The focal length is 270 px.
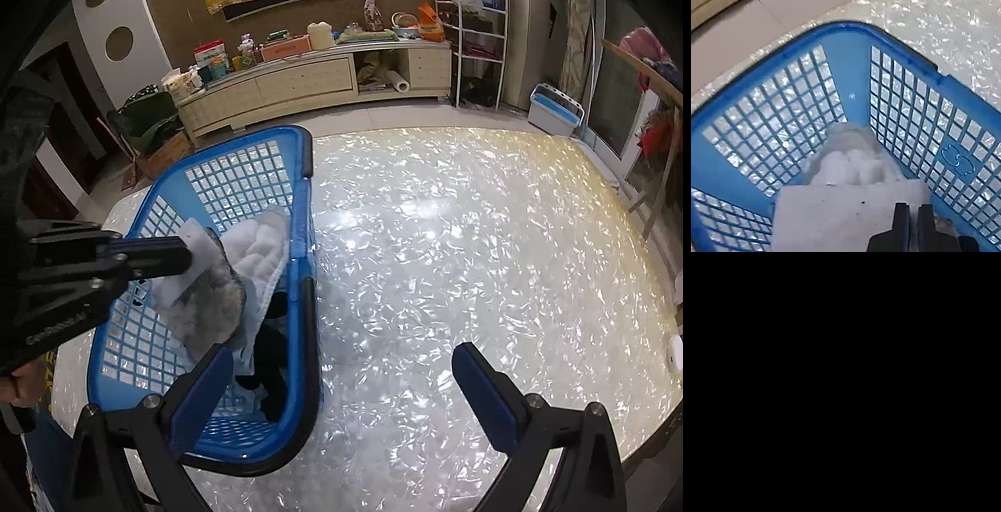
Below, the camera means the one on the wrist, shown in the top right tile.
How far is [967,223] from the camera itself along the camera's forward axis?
21.1cm

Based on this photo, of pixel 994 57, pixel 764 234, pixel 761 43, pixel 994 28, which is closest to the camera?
pixel 764 234

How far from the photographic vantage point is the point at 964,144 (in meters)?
0.17

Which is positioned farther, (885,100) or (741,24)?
(741,24)

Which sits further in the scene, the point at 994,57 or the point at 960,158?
the point at 994,57

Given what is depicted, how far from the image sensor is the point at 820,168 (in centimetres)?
20.3

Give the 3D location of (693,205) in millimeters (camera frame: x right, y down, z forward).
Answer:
(-98, 46, 145)

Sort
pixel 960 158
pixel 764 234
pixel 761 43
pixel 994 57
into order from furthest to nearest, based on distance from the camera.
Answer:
1. pixel 761 43
2. pixel 994 57
3. pixel 764 234
4. pixel 960 158

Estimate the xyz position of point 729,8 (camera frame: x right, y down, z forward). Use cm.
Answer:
(-70.4, -65.9, 135.8)

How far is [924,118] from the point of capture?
0.19 m

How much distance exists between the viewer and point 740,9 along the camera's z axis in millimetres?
1324

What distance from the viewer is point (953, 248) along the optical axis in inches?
3.26

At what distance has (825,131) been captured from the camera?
259 mm

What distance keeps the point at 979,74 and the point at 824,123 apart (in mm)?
212

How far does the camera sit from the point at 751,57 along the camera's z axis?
0.40 metres

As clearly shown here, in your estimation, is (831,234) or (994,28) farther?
(994,28)

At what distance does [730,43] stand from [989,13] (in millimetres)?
1140

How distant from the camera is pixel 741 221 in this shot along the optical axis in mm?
189

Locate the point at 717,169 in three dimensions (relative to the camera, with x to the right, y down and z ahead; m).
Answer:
(-0.100, 0.031, 0.190)

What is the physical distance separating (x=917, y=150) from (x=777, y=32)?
43.25 inches

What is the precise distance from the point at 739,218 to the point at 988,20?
0.44m

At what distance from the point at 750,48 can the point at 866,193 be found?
1.15 meters

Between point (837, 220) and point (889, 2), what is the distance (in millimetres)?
395
